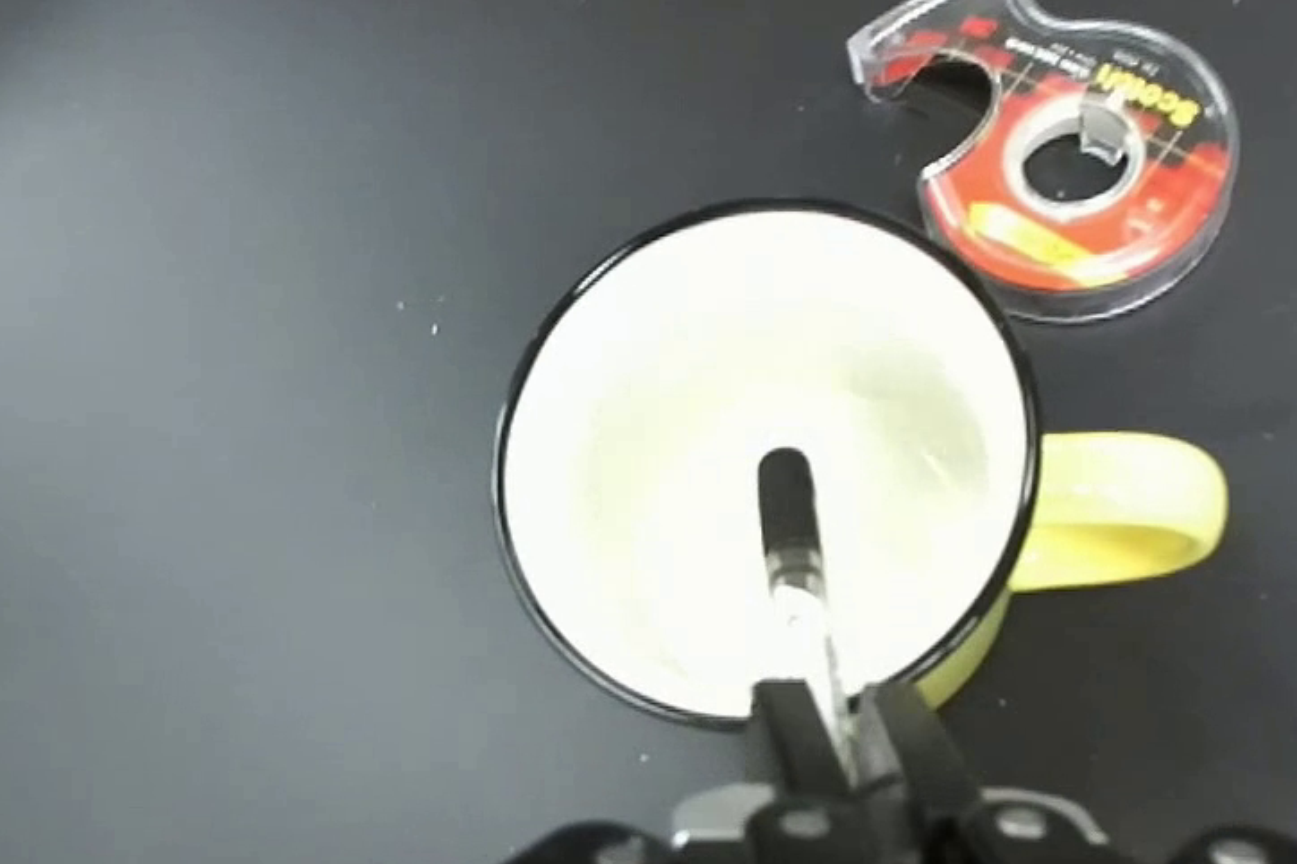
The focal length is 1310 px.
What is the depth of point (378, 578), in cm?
34.2
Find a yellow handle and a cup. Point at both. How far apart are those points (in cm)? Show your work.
Yellow handle: pixel (1131, 502), depth ≈ 22.2 cm
Cup: pixel (781, 328), depth ≈ 21.1 cm
Offset across the image ≈ 6.6 cm
Depth offset = 22.2 − 21.1 = 1.1 cm
Distance = √(offset across the image² + depth offset²) = √(6.6² + 1.1²) = 6.7 cm
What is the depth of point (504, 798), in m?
0.32
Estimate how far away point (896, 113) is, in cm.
32.3
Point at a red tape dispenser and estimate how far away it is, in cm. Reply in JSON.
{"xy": [1075, 198], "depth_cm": 29.8}
